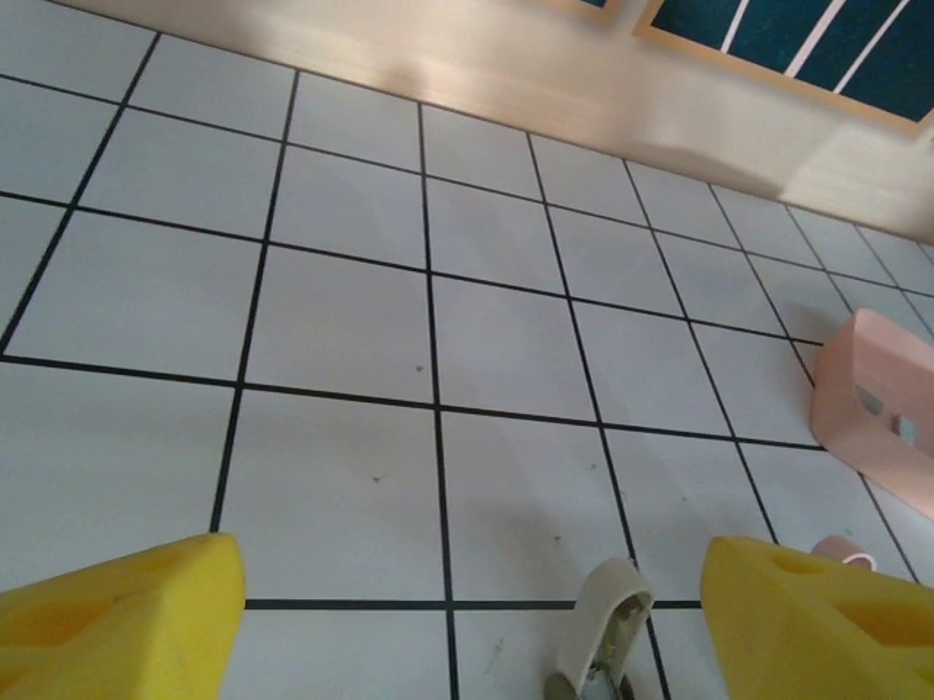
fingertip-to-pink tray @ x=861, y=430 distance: 37.0 cm
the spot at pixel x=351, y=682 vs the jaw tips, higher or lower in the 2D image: lower
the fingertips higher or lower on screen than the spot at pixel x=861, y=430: lower
